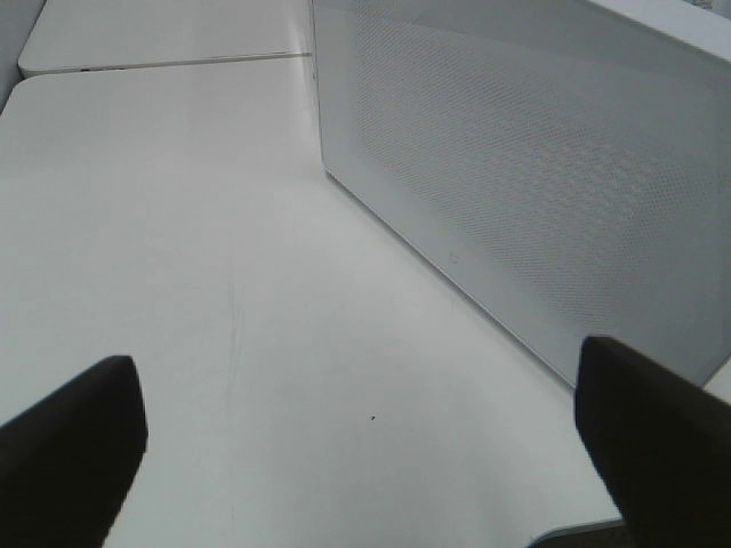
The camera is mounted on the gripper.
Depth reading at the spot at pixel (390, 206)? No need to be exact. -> 19 inches.
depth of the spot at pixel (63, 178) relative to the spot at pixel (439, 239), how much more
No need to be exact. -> 4 inches.
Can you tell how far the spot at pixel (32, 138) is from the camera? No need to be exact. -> 23 inches.
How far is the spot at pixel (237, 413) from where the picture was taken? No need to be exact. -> 15 inches.
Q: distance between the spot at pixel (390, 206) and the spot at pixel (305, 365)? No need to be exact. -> 6 inches.
